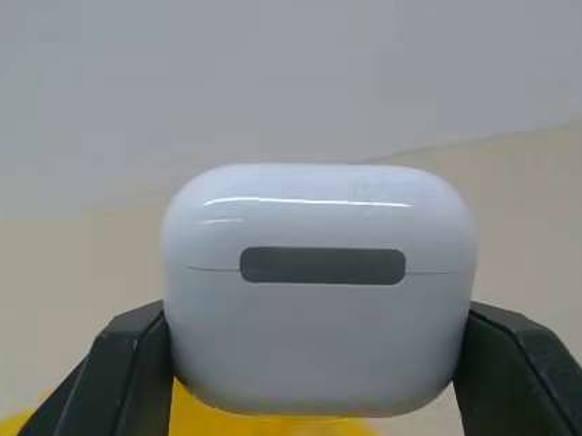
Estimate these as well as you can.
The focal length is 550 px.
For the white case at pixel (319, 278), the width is 47 millimetres.
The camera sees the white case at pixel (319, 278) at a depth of 82 millimetres.
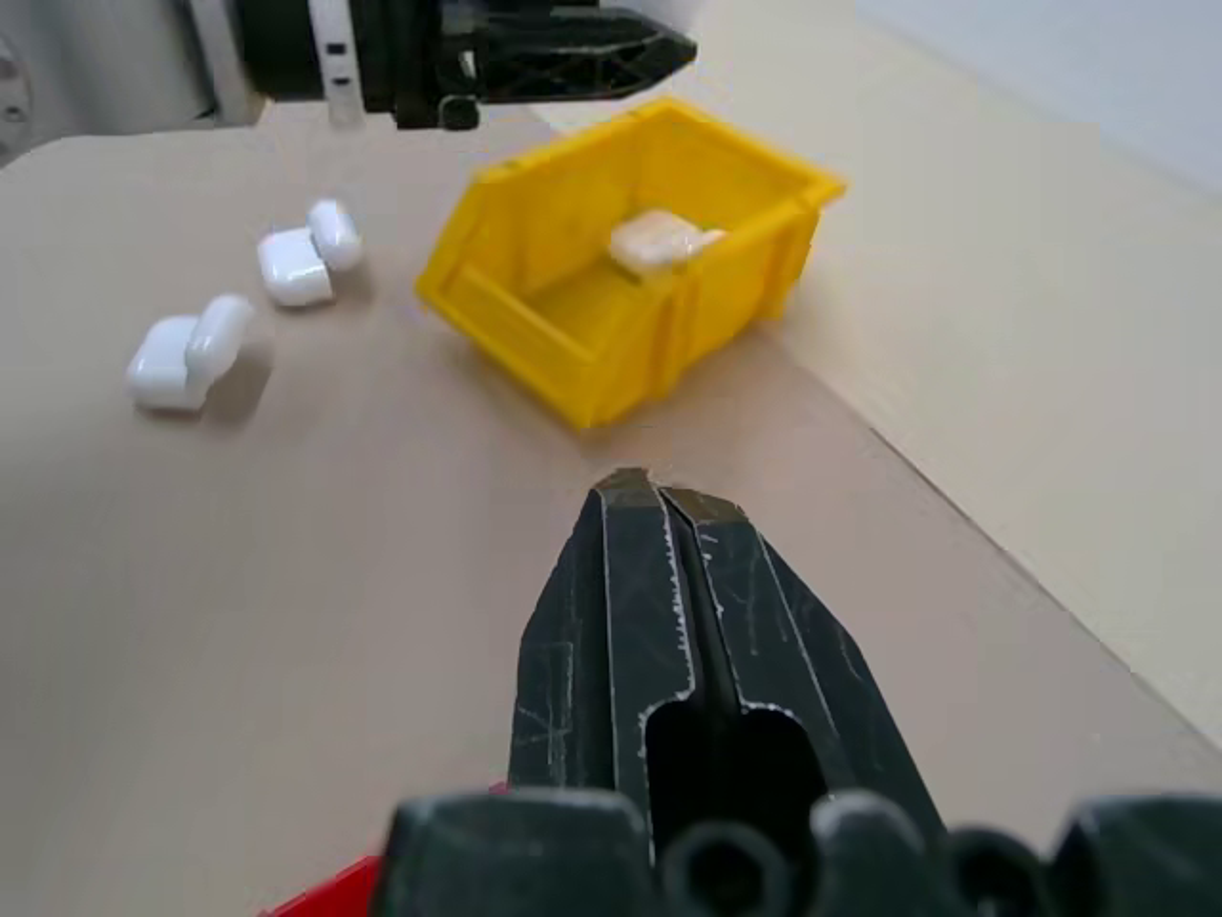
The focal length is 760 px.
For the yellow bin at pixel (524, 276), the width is 144 millimetres.
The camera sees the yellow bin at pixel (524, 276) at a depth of 380 millimetres.
